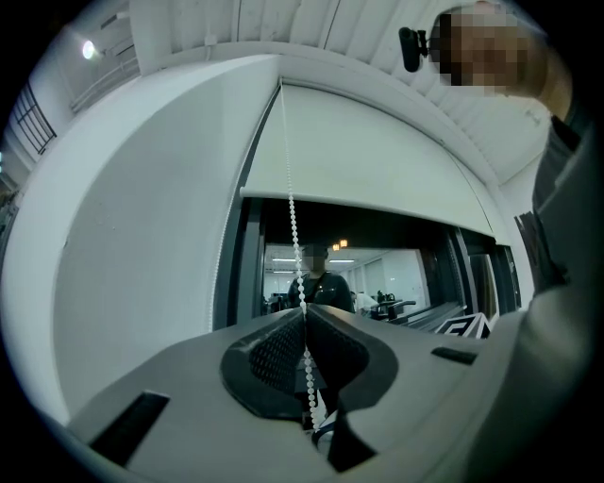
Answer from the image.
What is the Euclidean distance between the spot at 377,180 and the roller blind at pixel 368,160?
=> 9.1 cm.
Looking at this photo, what's the depth of the roller blind at pixel 368,160?
=> 41.0 cm.
What's the z-distance of the spot at 394,193 from the camera?
=> 37.0 cm.
Distance of the spot at 290,364 from the lens?
=> 7.6 cm.
Which is closer to where the photo was taken from, the spot at 329,339 or the spot at 377,180?
=> The spot at 329,339.
Please tell me whether the spot at 296,172 or the spot at 298,111 is farther from the camera.
=> The spot at 298,111.
Can you tell how far the spot at 267,146 is from the camera?
=> 35.6 cm.
